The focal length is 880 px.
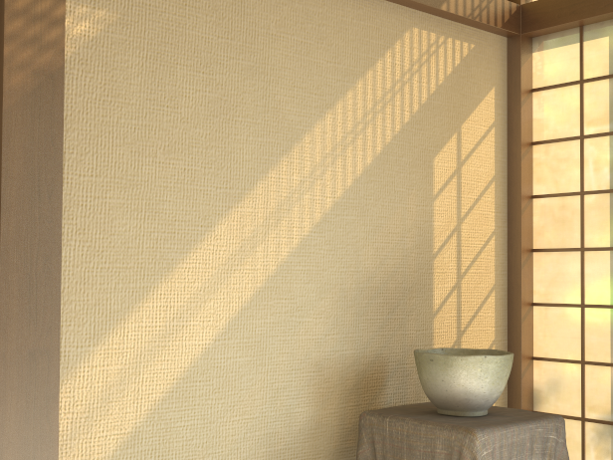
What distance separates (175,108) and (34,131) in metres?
0.56

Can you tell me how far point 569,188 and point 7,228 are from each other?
259cm

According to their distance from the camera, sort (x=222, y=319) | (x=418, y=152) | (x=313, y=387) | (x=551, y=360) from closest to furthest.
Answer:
(x=222, y=319) → (x=313, y=387) → (x=418, y=152) → (x=551, y=360)

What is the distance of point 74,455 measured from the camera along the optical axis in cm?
263

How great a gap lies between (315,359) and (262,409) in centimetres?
31

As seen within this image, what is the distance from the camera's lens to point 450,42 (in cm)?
393

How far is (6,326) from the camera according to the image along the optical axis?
2.42 meters

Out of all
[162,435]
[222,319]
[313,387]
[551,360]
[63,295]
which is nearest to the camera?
[63,295]

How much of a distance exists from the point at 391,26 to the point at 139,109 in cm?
130

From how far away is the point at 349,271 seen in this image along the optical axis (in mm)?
3457

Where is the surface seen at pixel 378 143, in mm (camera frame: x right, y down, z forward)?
(290, -347, 3595)

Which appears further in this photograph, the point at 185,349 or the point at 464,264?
the point at 464,264

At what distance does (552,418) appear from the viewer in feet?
10.5

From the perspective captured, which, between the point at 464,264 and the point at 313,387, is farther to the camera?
the point at 464,264

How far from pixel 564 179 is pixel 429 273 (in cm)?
82

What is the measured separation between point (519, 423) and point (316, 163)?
119 centimetres

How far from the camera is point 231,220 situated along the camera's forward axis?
307cm

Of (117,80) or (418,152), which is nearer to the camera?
(117,80)

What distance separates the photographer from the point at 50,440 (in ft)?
8.19

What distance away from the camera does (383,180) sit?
11.8 feet

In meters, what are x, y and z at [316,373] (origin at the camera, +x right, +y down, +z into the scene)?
(0.04, 0.54, 3.32)

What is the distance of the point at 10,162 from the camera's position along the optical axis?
8.04 feet

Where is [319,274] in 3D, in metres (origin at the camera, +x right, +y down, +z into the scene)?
(0.05, 0.17, 3.35)
